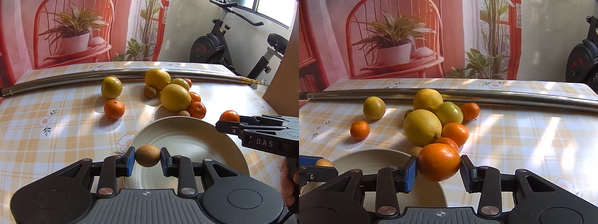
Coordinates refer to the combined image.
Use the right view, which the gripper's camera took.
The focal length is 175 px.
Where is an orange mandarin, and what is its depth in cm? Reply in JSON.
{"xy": [439, 162], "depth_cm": 12.1}
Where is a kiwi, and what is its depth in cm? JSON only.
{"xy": [323, 162], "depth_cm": 17.7}
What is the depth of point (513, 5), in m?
0.731
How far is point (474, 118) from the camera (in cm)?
31.5
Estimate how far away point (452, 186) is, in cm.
20.7
